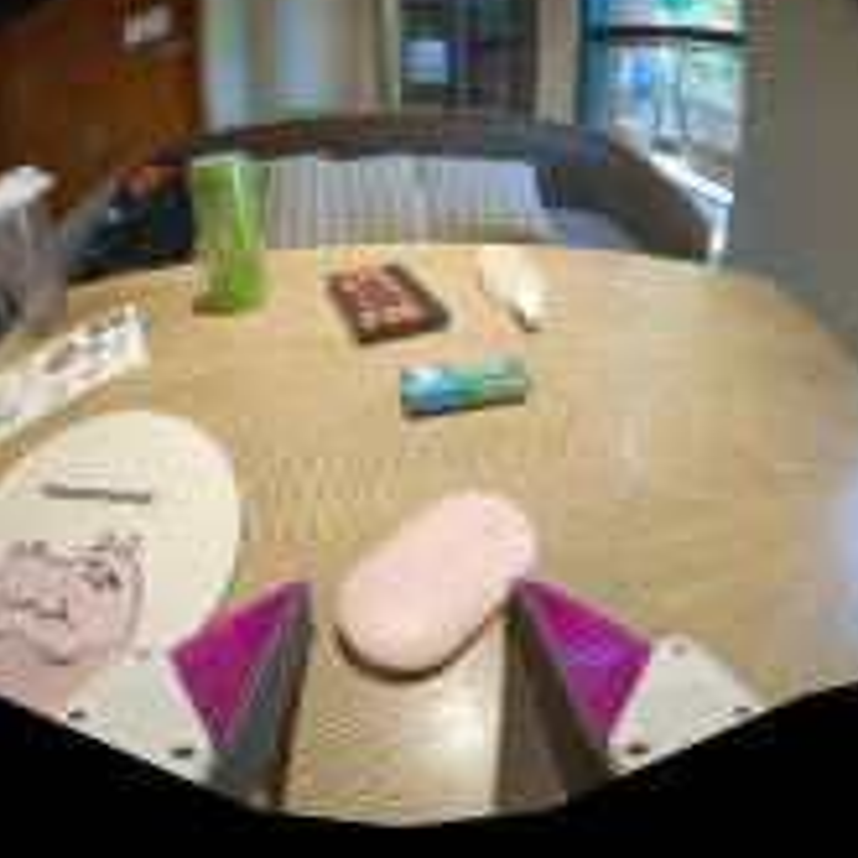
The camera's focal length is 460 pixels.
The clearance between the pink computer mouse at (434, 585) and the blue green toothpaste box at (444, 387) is 9.0 cm.
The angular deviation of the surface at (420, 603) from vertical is 84 deg.
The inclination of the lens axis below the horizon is 43 deg.
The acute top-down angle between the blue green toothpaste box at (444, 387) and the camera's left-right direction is 12 deg.
